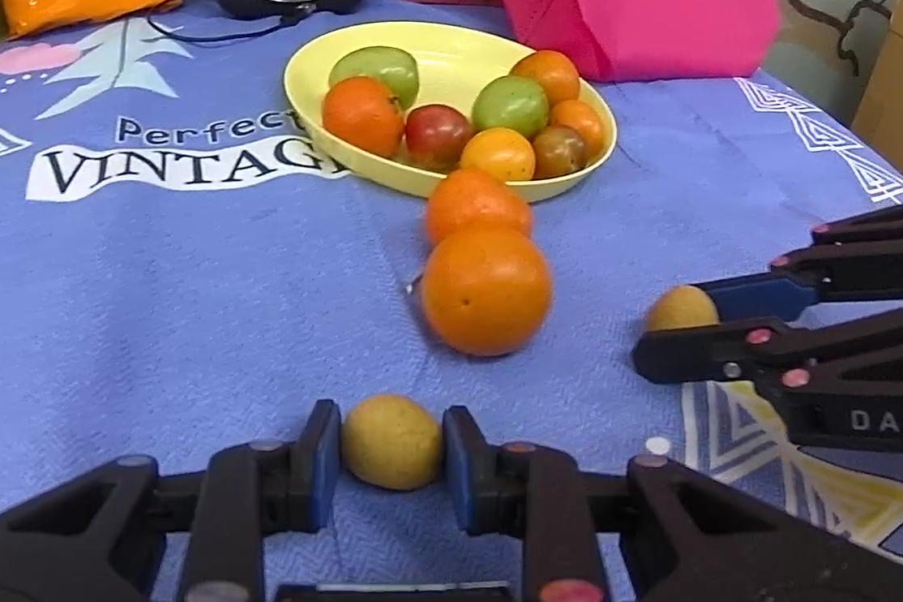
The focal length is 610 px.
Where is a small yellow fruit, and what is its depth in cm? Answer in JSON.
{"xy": [391, 441], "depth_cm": 14.2}
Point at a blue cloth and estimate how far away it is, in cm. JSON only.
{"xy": [126, 307], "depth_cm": 19.7}
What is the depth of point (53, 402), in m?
0.161
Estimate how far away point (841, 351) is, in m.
0.125
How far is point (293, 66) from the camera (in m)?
0.320
